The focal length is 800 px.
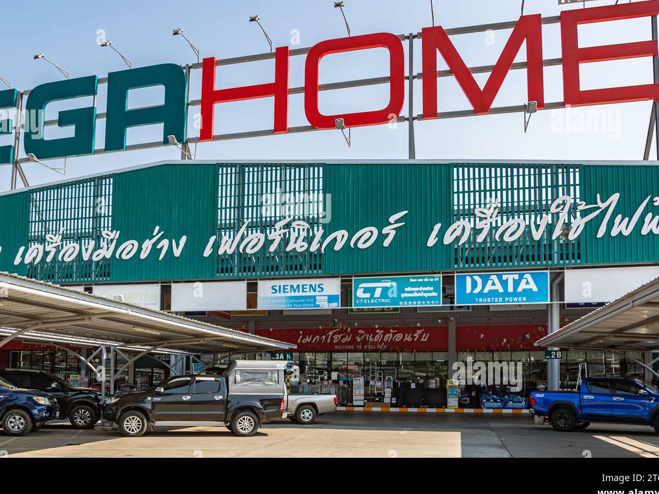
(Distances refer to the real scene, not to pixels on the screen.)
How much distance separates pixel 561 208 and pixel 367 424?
10.4 metres

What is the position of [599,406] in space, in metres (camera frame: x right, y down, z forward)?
(7.30, 4.32, 22.00)

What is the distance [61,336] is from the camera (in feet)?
69.7

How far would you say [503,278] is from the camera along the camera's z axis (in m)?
28.6

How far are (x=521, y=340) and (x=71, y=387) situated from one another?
1992 cm

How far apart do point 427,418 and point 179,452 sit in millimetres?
14429

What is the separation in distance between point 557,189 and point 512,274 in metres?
3.41

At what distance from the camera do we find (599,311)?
17.8 meters

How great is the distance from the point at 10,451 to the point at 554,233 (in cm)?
1960

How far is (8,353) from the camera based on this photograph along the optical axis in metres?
42.0

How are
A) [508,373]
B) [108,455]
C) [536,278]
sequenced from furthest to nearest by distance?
1. [508,373]
2. [536,278]
3. [108,455]

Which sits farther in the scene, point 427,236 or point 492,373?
point 492,373

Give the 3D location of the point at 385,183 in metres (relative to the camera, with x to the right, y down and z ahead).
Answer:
(2.09, -2.39, 30.16)

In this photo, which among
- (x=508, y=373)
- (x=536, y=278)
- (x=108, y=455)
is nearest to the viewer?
(x=108, y=455)

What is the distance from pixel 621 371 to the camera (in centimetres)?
3618

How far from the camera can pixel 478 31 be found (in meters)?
30.0

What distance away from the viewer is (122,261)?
3281cm

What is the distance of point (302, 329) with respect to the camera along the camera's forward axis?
126 feet

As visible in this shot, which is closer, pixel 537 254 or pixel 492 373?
pixel 537 254

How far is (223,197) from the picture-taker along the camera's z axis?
104 feet

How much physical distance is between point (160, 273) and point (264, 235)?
4786mm

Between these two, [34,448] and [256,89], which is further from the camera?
[256,89]
